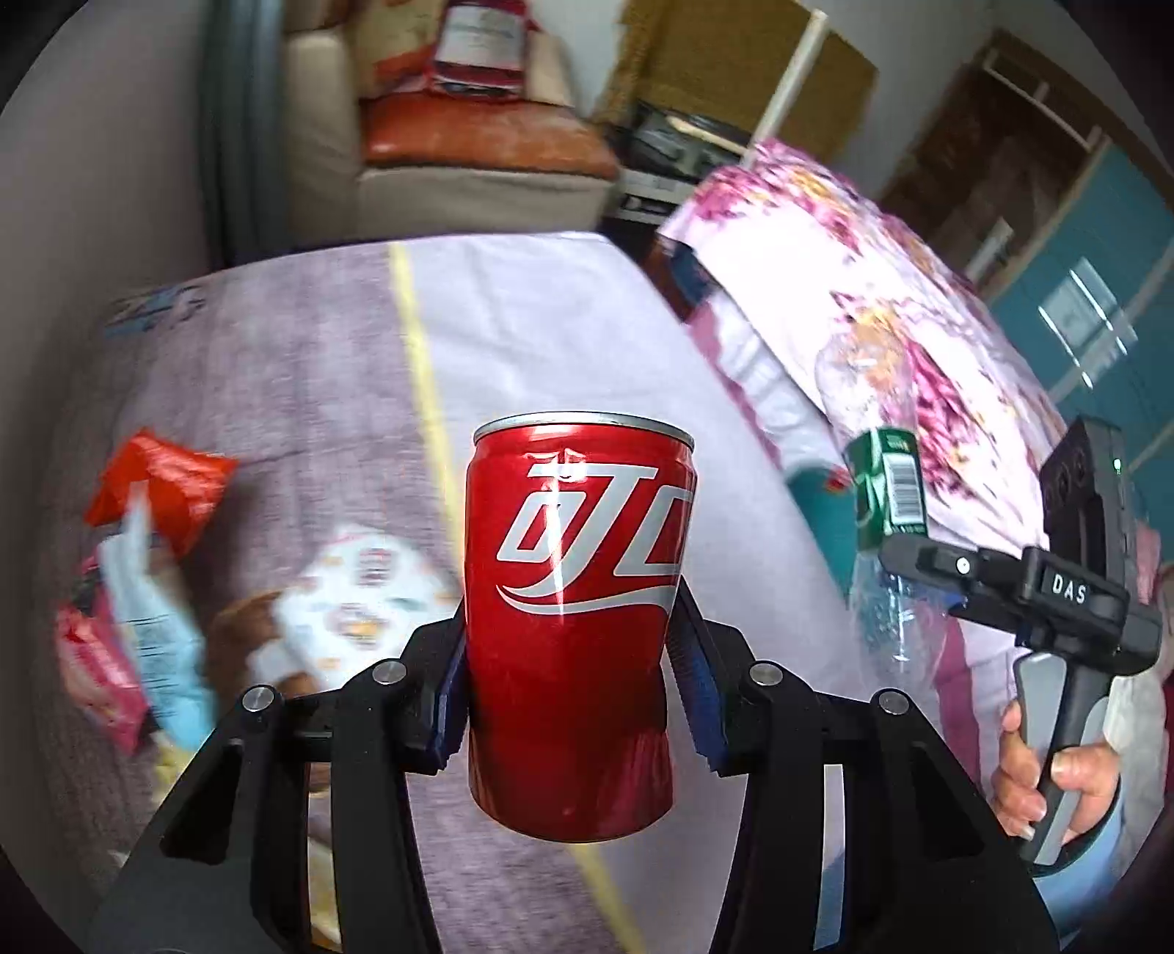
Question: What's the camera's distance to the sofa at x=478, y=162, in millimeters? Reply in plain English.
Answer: From the viewpoint of this photo, the sofa at x=478, y=162 is 813 mm away.

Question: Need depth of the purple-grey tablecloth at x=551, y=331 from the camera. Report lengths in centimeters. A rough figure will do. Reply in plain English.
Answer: Seen from the camera, the purple-grey tablecloth at x=551, y=331 lies at a depth of 35 cm.

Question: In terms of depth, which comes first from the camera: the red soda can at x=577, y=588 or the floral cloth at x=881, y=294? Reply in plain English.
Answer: Comparing the red soda can at x=577, y=588 and the floral cloth at x=881, y=294, the smaller distance from the camera belongs to the red soda can.

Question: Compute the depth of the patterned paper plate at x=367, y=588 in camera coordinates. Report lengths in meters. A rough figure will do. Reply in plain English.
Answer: Measured from the camera, the patterned paper plate at x=367, y=588 is 0.19 m away.

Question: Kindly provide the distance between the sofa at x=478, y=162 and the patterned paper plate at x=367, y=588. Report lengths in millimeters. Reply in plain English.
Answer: Taking depth into account, the sofa at x=478, y=162 and the patterned paper plate at x=367, y=588 are 988 mm apart.

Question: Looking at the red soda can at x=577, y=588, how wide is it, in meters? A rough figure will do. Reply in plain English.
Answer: The red soda can at x=577, y=588 is approximately 0.04 m in width.

